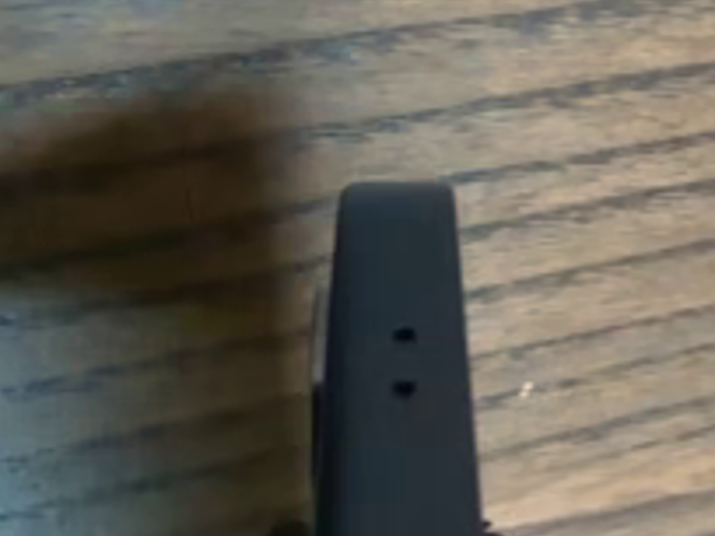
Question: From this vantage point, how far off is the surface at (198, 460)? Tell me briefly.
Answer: Estimated at 4.5 inches.

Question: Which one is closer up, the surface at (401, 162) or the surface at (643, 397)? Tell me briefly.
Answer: Should be the surface at (401, 162).

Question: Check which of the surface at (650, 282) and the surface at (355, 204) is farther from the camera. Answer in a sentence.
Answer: I'd go with the surface at (650, 282).

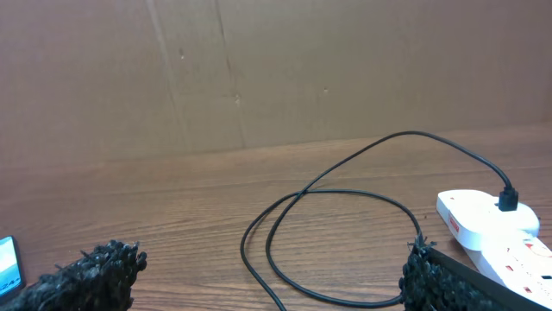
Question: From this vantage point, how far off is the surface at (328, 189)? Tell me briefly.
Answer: Estimated at 17.9 inches.

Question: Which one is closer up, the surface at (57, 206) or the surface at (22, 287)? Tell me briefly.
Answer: Should be the surface at (22, 287).

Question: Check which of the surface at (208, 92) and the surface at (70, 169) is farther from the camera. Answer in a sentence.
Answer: I'd go with the surface at (70, 169).

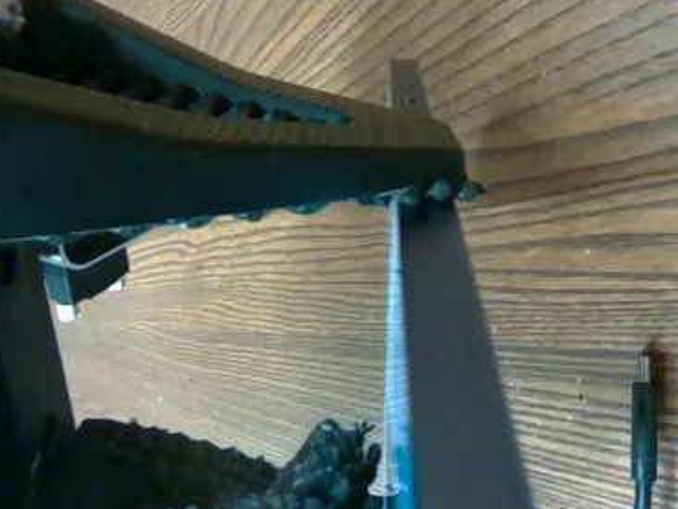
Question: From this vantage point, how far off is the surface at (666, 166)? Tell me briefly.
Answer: Estimated at 6.0 inches.

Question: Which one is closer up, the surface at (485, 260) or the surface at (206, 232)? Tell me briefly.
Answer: Should be the surface at (485, 260).

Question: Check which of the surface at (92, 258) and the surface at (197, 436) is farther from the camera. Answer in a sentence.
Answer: I'd go with the surface at (197, 436).

